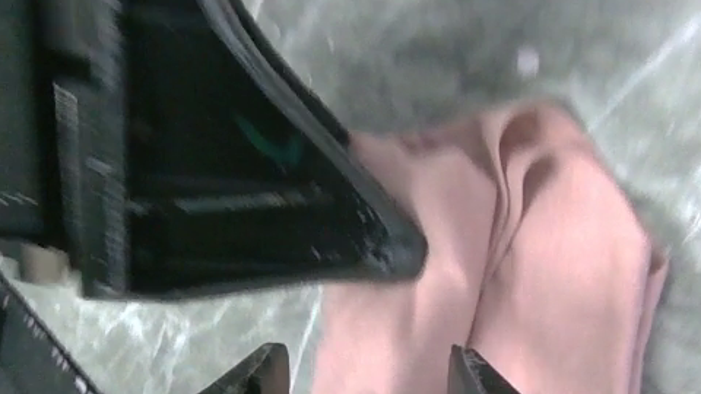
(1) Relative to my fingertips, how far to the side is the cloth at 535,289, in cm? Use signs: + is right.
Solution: 4.5
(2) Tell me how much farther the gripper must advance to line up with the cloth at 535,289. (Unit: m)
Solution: 0.030
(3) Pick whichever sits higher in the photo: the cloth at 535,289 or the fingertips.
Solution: the cloth at 535,289
